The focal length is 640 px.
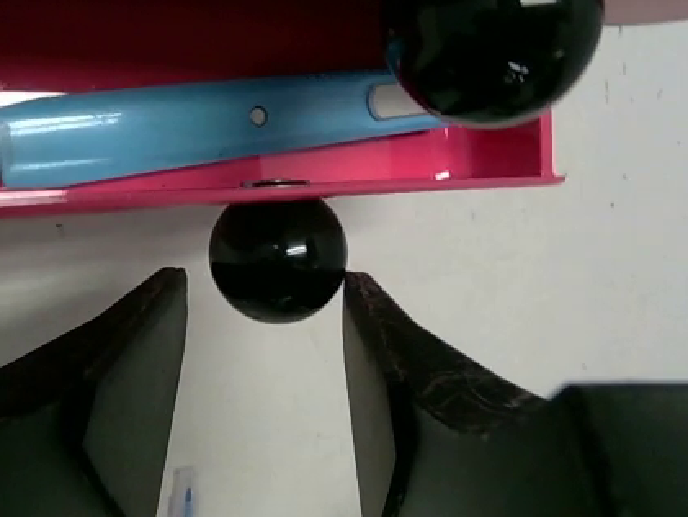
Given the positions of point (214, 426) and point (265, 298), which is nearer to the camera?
point (265, 298)

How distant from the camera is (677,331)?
0.462m

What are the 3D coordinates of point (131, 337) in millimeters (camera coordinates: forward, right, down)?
(103, -35, 13)

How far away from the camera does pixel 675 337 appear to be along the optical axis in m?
0.461

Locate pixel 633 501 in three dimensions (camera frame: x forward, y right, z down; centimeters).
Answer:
(3.6, 1.5, 1.3)

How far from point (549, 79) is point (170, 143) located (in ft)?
0.282

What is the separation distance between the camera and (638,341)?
0.430 m

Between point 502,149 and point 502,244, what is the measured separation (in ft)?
0.505

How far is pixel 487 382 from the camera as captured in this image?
0.086 m

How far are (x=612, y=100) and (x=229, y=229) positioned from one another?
32.9 cm

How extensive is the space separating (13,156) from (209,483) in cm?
15.6

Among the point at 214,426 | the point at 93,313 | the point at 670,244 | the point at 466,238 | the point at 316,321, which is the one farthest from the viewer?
the point at 670,244

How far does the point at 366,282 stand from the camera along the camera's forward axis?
13.3 centimetres

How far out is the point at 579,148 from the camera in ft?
1.238

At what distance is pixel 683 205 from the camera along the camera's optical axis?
1.503 feet

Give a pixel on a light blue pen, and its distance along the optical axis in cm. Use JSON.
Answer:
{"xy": [183, 125], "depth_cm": 14.2}

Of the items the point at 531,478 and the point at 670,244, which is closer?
the point at 531,478

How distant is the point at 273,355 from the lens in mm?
255
